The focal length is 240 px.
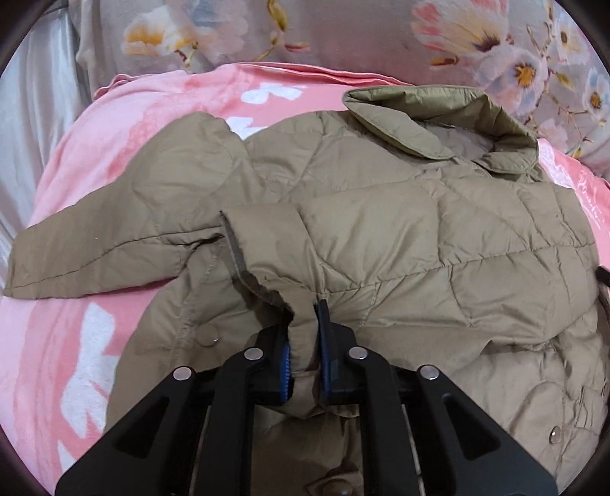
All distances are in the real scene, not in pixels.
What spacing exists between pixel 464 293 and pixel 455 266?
18mm

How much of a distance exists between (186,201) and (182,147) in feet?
0.197

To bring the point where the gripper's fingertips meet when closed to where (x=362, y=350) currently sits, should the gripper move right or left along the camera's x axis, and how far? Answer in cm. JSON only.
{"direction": "right", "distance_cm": 2.1}

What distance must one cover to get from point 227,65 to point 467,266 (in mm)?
503

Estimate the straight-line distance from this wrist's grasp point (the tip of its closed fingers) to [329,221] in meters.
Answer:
0.053

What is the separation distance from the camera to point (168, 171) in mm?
154

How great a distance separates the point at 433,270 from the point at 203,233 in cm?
14.2

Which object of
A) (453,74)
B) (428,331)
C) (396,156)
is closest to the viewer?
(428,331)

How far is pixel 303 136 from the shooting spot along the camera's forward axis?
0.712 ft

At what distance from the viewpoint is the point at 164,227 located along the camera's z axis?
0.452 ft

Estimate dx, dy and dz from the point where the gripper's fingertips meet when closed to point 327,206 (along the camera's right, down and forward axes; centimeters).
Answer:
(1.4, -6.0, 1.3)

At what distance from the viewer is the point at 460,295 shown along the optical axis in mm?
109

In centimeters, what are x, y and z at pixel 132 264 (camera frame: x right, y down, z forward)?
(-11.9, 1.2, 13.1)

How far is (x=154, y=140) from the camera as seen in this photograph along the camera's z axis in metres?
0.171

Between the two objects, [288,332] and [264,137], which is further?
[264,137]

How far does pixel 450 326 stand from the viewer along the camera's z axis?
103 mm

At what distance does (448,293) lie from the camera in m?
0.111

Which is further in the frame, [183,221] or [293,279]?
[183,221]

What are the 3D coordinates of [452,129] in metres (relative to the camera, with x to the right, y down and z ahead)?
(0.200, -0.159, 0.240)

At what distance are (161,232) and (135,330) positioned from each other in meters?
0.067

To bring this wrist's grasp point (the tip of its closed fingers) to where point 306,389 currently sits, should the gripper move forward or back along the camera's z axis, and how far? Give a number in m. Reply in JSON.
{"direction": "back", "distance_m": 0.045}

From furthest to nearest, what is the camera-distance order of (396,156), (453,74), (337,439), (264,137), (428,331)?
(453,74)
(264,137)
(396,156)
(428,331)
(337,439)

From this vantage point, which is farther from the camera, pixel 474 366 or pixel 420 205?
pixel 420 205

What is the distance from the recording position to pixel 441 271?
0.118 m

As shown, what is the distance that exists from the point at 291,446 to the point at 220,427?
54 mm

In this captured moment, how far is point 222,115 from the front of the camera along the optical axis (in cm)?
29.3

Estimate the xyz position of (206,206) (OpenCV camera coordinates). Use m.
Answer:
(-0.067, -0.028, 0.149)
